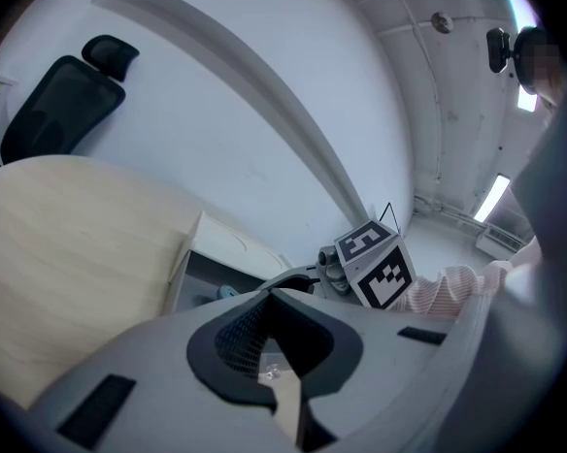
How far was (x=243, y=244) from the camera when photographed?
0.30 meters

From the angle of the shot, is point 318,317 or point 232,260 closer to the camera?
point 318,317

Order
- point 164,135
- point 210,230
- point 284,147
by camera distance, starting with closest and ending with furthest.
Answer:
point 210,230, point 164,135, point 284,147

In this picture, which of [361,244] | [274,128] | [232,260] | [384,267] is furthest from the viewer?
[274,128]

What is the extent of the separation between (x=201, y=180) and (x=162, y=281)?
0.64 m

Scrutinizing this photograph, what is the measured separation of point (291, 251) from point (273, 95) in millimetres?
1106

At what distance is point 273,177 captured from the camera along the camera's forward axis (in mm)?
857

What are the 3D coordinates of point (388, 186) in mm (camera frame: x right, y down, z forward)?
(1304, -472, 1568)

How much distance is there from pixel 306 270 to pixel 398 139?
2104mm

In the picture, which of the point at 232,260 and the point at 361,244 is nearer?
the point at 361,244

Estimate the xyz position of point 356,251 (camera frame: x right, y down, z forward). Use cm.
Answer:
(7.6, 2.7, 14.5)

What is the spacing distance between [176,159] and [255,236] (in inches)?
25.50

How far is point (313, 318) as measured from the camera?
7.0cm

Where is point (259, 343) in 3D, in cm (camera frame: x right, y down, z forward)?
(-1.6, 8.5, 9.0)

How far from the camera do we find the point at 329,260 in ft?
0.58

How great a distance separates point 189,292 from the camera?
171mm

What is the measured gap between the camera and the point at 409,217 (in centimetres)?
296.9

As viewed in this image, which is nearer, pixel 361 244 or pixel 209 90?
pixel 361 244

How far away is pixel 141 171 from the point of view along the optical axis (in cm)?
46.7

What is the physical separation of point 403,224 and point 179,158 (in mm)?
3889

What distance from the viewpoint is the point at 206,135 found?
0.57 meters

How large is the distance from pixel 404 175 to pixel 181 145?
8.860ft

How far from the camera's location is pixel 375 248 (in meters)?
0.13
